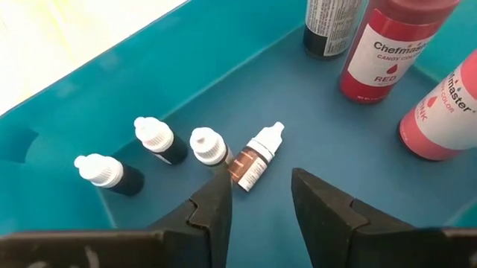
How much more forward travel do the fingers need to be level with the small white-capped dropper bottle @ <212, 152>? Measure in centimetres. About 2.0 centimetres along the axis.
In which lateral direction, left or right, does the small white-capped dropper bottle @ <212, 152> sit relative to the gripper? The small white-capped dropper bottle @ <212, 152>? left.
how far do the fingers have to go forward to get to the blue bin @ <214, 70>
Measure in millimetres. 92 millimetres from the fingertips.
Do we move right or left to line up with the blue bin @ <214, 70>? Pretty sure it's left.
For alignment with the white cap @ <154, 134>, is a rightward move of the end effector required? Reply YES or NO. NO
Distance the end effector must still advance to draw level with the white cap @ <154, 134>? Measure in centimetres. Around 2.9 centimetres forward.
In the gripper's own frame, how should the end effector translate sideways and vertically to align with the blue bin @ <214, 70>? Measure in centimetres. It's 3.0 centimetres left and 3.8 centimetres up in the gripper's frame.
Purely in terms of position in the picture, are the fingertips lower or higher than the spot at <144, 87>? The fingertips are lower in the picture.
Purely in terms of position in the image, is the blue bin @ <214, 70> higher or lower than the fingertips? In the image, the blue bin @ <214, 70> appears higher than the fingertips.
